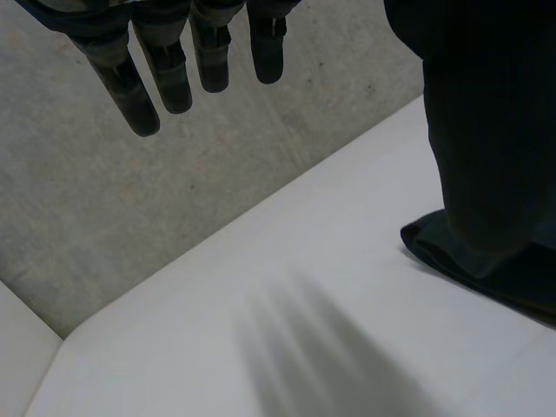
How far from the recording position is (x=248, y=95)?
0.647 m

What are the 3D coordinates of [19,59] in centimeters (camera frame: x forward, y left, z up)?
(53.3, 40.9, 24.0)

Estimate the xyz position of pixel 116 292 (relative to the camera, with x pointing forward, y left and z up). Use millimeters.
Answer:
(650, 310, -155)

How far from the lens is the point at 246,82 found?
64.1 centimetres

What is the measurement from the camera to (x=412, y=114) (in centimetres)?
68.5

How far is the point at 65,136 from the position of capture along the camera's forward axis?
573mm

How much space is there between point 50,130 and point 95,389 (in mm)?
413

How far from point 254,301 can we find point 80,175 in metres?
0.394

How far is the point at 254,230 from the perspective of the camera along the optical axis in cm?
60.3

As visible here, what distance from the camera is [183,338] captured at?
1.462 feet

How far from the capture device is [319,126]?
0.701m

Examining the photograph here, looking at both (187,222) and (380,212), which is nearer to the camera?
(380,212)

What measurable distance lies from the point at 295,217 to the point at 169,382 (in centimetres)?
30.1

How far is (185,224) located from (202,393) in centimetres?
36.4

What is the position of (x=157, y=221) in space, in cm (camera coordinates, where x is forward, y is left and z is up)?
(64.6, 23.0, -1.8)

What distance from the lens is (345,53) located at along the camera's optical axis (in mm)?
685

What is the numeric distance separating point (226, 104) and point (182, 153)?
122mm

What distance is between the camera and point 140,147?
0.610 metres

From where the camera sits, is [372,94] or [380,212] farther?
[372,94]

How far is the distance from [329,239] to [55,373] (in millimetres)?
480

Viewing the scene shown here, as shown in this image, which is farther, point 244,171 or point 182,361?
point 244,171
